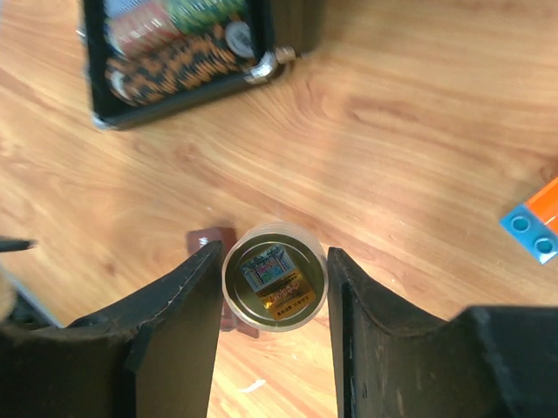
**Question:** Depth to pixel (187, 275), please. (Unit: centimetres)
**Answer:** Pixel (187, 275) sits about 10.8 centimetres away.

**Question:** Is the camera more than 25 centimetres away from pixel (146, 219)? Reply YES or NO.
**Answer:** YES

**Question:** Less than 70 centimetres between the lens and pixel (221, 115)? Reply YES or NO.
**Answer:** YES

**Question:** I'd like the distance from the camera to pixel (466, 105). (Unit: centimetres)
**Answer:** 22.9 centimetres.

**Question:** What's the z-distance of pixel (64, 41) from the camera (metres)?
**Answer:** The camera is 0.450 metres from pixel (64, 41).

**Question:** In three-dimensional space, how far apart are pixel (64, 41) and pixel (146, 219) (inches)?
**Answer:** Just about 9.9 inches.

